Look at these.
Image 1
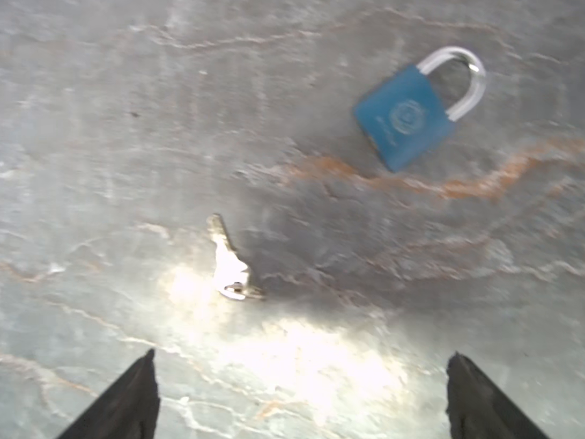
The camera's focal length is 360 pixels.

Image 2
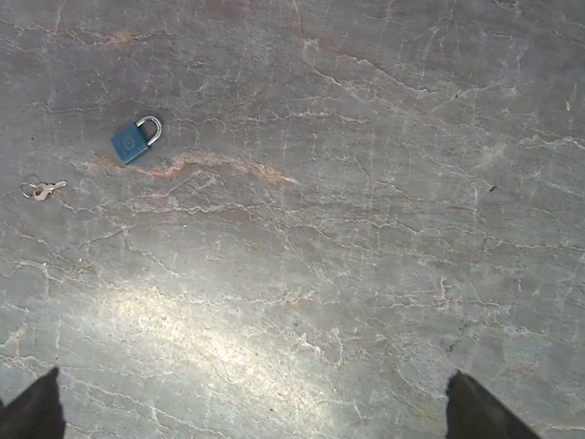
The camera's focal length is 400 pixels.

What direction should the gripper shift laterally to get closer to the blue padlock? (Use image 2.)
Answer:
left
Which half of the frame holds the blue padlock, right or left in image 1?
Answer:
right
